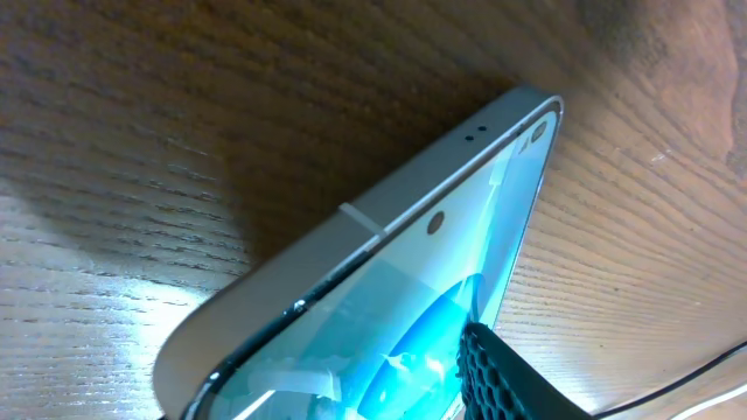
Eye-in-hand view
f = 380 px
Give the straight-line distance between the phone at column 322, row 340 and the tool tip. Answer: 3.5 cm.
